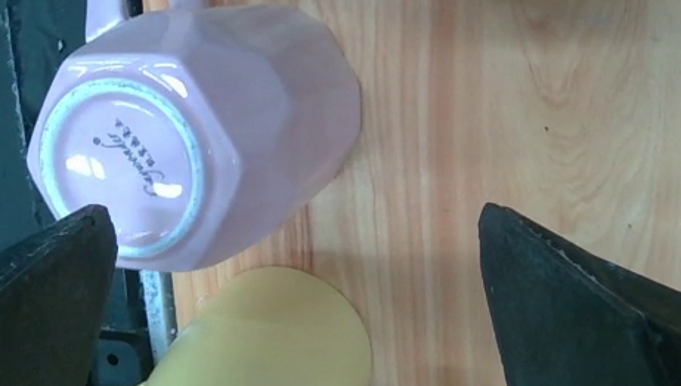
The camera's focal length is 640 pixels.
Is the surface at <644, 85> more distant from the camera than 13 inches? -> no
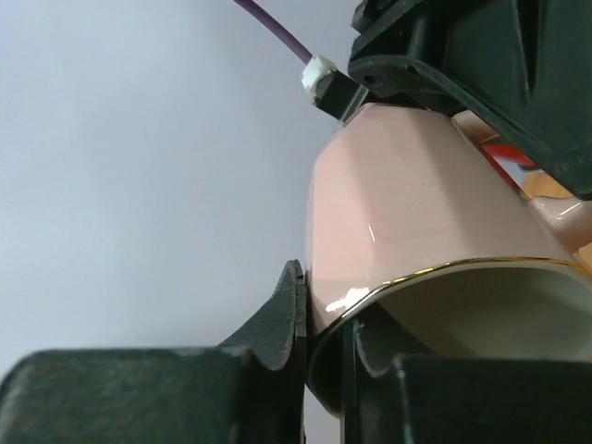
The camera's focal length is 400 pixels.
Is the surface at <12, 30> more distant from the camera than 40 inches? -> no
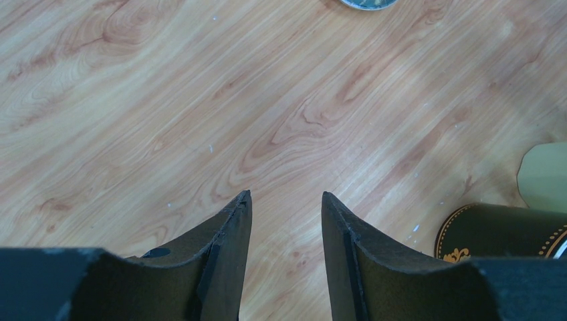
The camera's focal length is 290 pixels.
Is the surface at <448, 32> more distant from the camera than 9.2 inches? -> yes
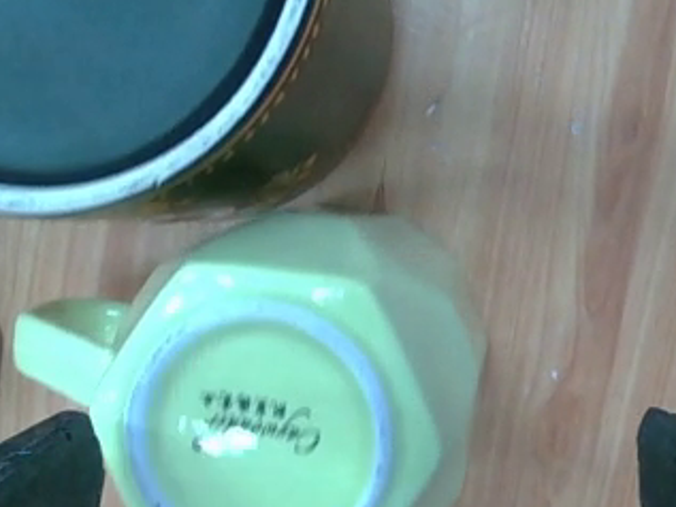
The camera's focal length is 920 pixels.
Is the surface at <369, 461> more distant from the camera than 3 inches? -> yes
